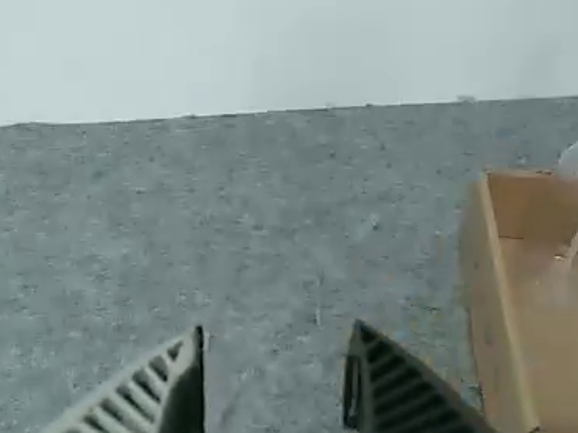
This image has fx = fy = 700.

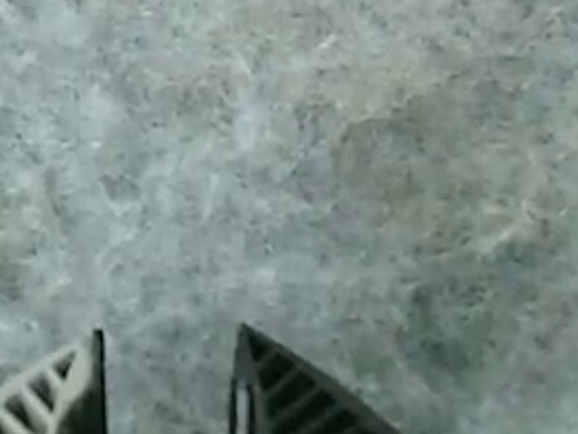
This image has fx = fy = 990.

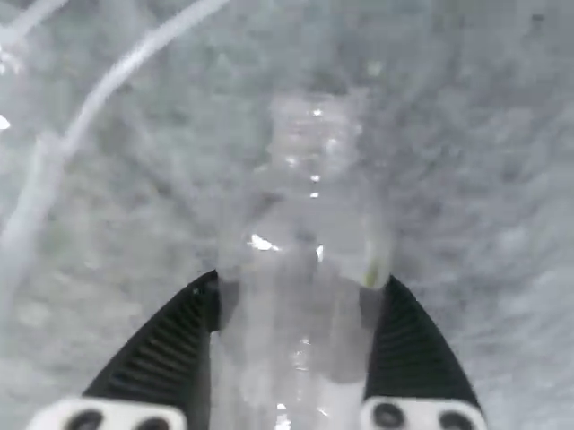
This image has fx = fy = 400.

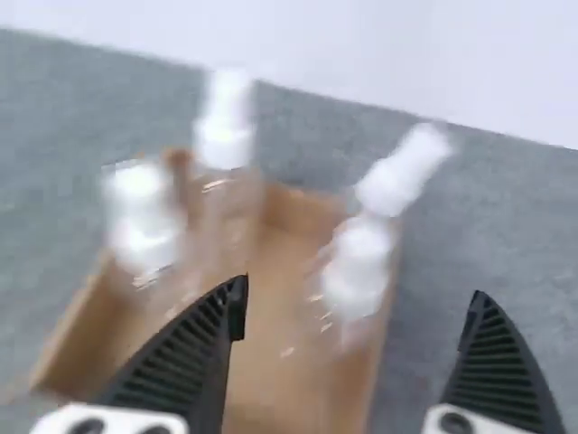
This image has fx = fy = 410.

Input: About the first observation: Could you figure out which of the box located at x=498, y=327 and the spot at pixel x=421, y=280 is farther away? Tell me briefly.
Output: The spot at pixel x=421, y=280, by depth.
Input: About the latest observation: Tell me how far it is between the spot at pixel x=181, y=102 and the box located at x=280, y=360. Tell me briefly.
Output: Looks like 28.4 cm.
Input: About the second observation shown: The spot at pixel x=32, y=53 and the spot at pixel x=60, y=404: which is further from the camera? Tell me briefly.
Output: Farther: the spot at pixel x=32, y=53
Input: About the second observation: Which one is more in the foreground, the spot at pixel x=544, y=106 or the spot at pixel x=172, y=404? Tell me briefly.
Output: The nearer one is the spot at pixel x=172, y=404.
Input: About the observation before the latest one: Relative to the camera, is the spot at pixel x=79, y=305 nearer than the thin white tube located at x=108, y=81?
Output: No
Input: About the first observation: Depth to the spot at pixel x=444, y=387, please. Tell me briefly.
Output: 10.8 cm.
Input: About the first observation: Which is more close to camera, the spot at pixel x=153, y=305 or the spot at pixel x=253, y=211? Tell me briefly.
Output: The spot at pixel x=153, y=305 is nearer the lens.
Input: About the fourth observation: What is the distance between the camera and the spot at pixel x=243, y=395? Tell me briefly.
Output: Somewhere near 28.6 cm.
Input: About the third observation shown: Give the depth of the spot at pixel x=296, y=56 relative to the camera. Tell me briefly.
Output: Approximately 10.3 cm.
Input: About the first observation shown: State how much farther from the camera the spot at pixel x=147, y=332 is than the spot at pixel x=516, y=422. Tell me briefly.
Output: by 8.0 cm
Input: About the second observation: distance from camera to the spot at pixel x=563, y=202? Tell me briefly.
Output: The depth is 17.2 cm.
